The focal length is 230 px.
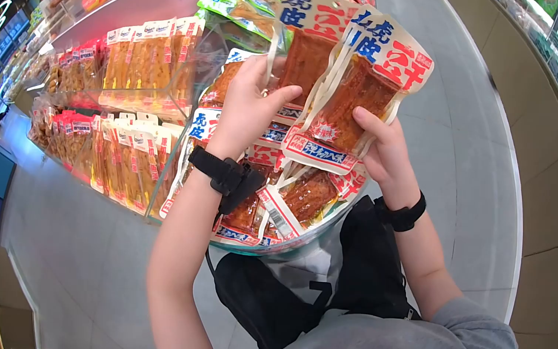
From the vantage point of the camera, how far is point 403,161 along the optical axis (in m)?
0.235

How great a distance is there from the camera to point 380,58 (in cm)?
18.1

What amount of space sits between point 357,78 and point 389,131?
66mm

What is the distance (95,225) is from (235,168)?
3.850ft

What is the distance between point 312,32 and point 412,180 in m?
0.205

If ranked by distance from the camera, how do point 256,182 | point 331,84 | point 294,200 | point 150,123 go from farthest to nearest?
1. point 150,123
2. point 294,200
3. point 256,182
4. point 331,84

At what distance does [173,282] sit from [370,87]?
1.003 ft

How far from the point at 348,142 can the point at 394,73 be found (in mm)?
95

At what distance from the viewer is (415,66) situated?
18.2 centimetres

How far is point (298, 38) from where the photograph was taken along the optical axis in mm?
201

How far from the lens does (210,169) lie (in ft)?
0.729

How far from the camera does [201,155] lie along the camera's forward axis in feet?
0.748

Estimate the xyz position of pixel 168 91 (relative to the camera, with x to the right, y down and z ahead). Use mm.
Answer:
(-185, -136, 332)

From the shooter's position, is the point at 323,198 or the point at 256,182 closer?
the point at 256,182

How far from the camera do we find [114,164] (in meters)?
0.373

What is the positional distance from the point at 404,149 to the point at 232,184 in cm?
19.8

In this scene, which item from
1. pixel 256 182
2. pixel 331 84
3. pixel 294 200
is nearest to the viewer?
pixel 331 84

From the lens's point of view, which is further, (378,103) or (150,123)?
(150,123)

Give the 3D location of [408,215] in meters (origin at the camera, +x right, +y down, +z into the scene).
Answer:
(0.169, 0.055, 0.261)

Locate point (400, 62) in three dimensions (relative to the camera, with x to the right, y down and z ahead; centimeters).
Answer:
(12.1, -10.9, 18.1)

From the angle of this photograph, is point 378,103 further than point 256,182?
No

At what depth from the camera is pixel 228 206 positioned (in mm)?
276

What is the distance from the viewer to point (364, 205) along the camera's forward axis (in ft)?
1.028
